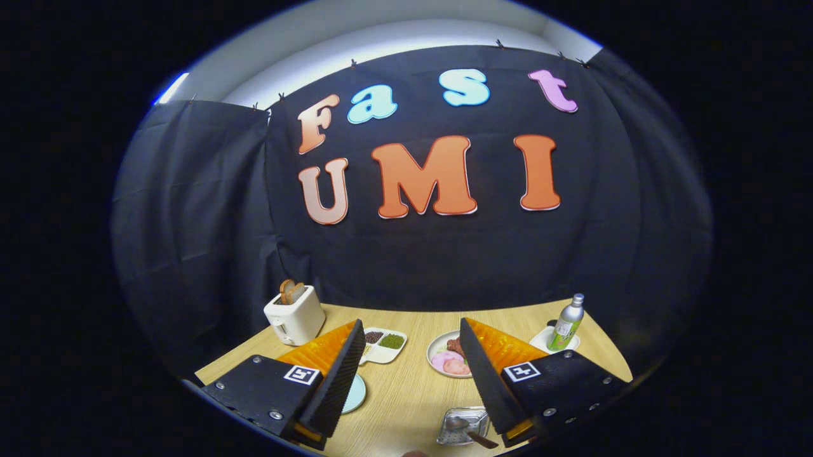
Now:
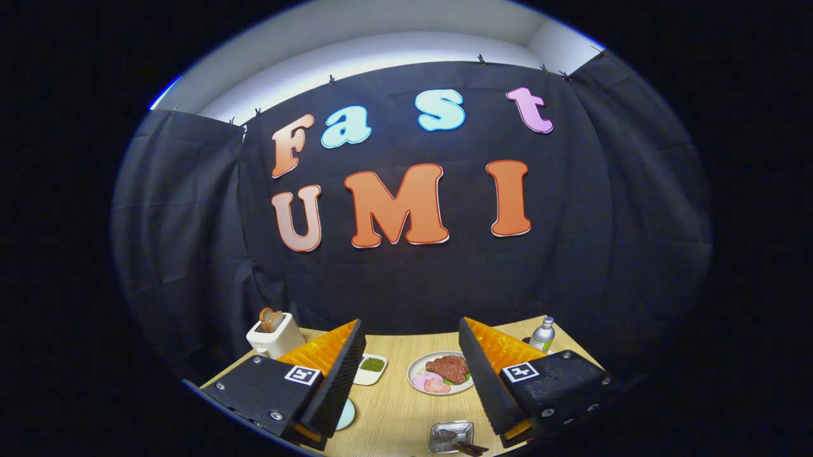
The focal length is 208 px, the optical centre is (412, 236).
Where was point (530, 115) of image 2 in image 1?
[554, 94]
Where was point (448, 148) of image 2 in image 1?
[475, 123]
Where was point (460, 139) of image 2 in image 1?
[486, 114]
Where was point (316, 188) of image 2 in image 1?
[343, 160]
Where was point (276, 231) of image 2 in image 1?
[302, 205]
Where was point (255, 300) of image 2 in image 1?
[278, 275]
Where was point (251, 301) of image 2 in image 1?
[274, 277]
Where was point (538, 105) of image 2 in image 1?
[561, 87]
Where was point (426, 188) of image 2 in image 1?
[454, 159]
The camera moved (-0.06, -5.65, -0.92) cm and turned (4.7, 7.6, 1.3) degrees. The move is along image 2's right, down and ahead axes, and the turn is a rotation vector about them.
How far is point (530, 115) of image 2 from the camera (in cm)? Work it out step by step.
Match in image 1: (554, 94)
Lens distortion: too large to triangulate
Estimated depth ~ 58.3 cm
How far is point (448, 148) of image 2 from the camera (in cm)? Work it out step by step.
Match in image 1: (475, 123)
Lens distortion: too large to triangulate
Estimated depth ~ 67.3 cm
